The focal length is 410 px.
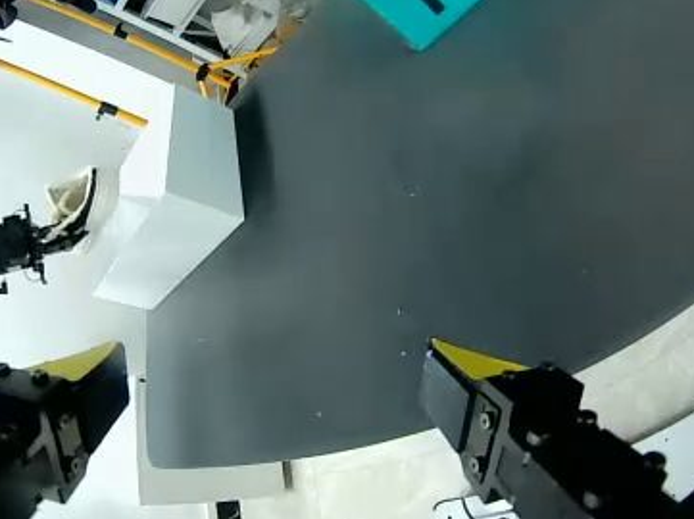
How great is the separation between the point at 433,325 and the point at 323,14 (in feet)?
1.818

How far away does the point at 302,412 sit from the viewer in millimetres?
441

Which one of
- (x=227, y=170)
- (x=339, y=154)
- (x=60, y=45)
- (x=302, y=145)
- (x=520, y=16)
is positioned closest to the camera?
(x=520, y=16)

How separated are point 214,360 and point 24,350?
1176 mm

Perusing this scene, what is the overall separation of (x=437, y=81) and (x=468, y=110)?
0.205 ft

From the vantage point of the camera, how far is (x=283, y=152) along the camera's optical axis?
0.598 m

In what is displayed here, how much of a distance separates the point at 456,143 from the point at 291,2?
176.3cm

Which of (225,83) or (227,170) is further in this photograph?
(225,83)

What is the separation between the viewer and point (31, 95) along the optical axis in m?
1.459

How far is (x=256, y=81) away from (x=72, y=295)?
1274 millimetres

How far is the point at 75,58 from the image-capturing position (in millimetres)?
1699

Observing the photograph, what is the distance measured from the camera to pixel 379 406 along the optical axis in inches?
14.81

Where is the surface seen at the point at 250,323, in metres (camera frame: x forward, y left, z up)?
(0.549, 0.131, -0.091)

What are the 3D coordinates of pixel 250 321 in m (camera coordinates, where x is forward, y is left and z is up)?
(0.551, 0.132, -0.089)

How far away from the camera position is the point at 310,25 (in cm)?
63.3

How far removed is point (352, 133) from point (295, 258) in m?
0.176

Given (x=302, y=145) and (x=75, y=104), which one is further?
(x=75, y=104)

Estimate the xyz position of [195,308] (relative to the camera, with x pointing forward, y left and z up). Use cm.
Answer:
(67.6, 26.4, -9.1)

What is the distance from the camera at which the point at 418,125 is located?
0.422 m

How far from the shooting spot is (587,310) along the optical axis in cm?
26.6

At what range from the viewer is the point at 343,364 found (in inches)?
16.57

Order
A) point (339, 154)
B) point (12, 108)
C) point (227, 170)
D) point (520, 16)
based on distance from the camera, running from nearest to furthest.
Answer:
point (520, 16), point (339, 154), point (227, 170), point (12, 108)

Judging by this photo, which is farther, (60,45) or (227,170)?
(60,45)
